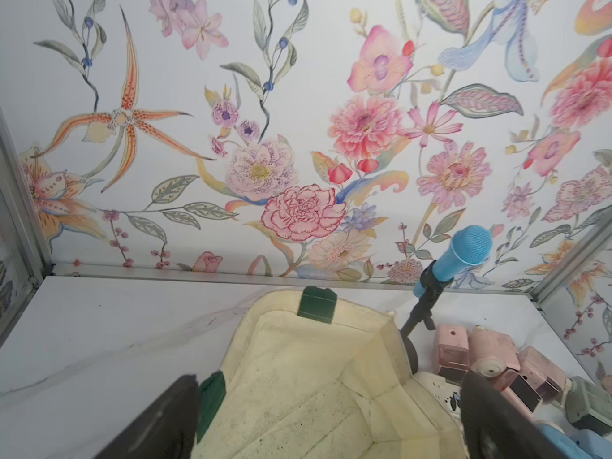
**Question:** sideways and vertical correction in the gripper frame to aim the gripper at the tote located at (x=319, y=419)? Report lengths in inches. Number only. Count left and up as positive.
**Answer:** [0.8, -14.4]

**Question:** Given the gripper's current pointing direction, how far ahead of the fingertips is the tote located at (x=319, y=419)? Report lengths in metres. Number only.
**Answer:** 0.216

